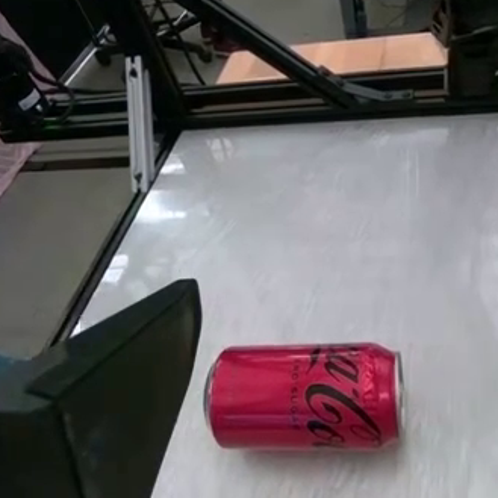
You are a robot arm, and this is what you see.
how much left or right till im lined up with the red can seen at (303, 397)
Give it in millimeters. left 20 millimeters
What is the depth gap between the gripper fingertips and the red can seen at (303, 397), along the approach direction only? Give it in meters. about 0.145 meters
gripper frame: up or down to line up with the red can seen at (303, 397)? down
